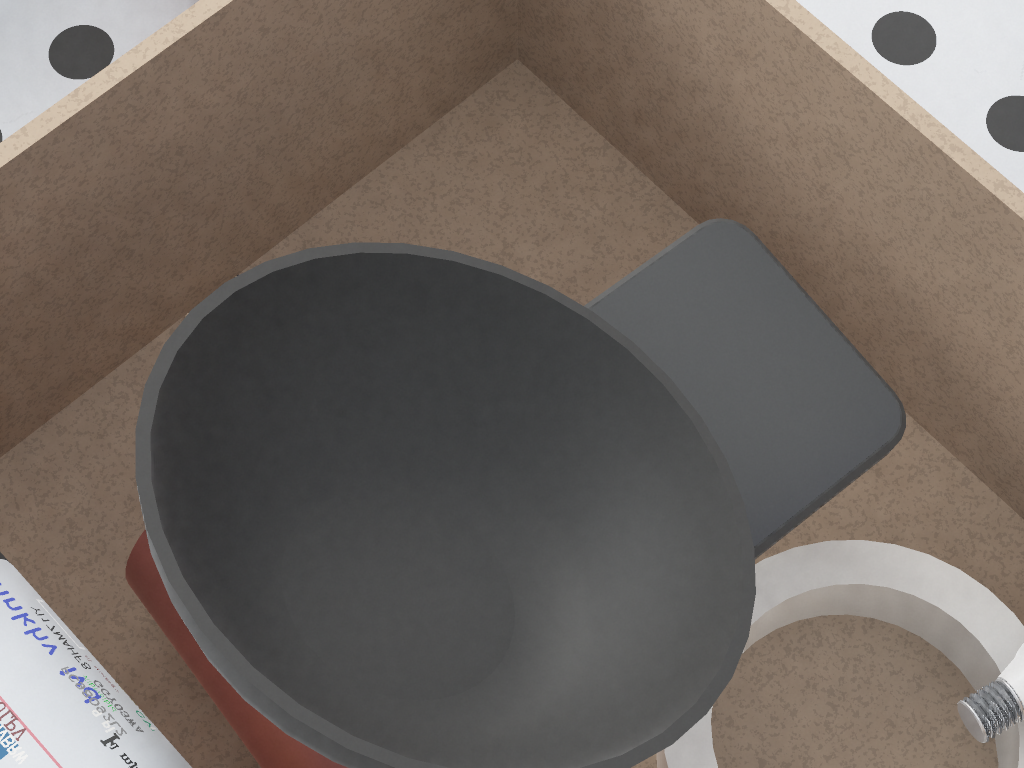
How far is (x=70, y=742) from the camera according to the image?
405 mm

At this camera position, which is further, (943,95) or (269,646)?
(943,95)

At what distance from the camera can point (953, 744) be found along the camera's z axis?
534mm

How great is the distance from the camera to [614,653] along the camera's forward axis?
0.449m

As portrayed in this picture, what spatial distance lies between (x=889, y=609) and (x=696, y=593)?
111mm

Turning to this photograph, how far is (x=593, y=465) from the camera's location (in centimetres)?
47.3

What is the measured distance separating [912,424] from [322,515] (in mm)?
193

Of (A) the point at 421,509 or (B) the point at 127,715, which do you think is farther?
(A) the point at 421,509

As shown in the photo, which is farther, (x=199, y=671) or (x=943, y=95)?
(x=943, y=95)

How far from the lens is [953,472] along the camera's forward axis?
567mm

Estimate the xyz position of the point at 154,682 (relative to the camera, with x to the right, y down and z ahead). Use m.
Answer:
(-0.093, 0.078, 0.540)

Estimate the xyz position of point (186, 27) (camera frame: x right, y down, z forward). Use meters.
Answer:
(-0.076, -0.084, 0.487)

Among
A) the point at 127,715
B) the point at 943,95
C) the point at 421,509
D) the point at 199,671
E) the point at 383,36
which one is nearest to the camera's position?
the point at 127,715

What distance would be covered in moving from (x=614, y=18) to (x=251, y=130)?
102mm

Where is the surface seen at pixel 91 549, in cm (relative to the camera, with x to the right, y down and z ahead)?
(-11.3, 4.4, 55.6)

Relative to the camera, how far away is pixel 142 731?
420 millimetres

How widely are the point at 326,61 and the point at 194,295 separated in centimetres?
8.2

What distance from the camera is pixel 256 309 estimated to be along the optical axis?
1.458ft

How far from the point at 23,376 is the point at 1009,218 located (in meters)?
0.255

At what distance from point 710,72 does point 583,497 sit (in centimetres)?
12.9

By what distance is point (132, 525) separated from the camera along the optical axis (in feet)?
1.834

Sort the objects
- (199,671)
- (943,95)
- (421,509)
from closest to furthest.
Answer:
(421,509) < (199,671) < (943,95)

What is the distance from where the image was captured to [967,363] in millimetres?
529
